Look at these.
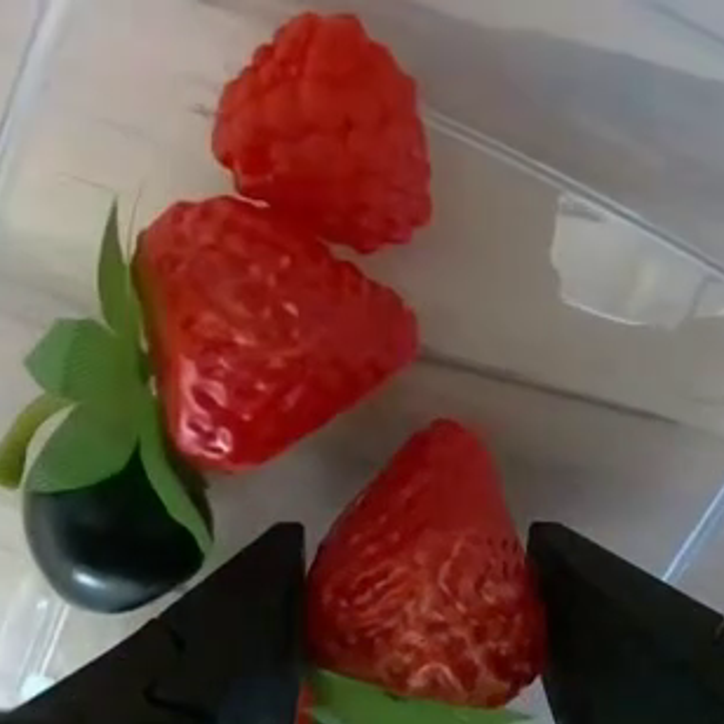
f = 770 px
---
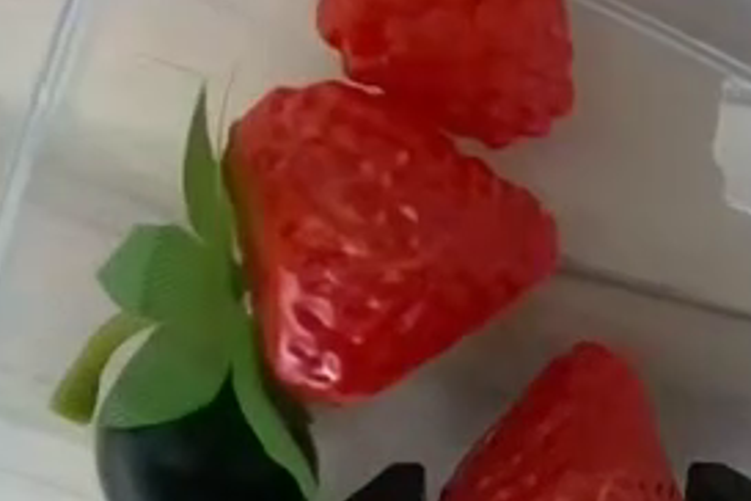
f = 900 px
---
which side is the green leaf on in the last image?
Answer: left
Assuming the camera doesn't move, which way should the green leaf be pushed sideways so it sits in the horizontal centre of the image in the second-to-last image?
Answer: right
